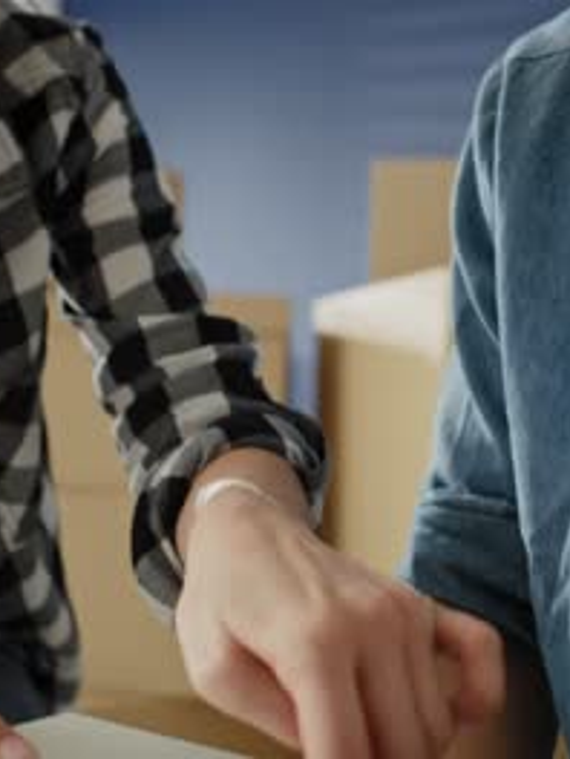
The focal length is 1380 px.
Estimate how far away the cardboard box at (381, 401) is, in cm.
141.5
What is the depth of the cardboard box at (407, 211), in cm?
171.2
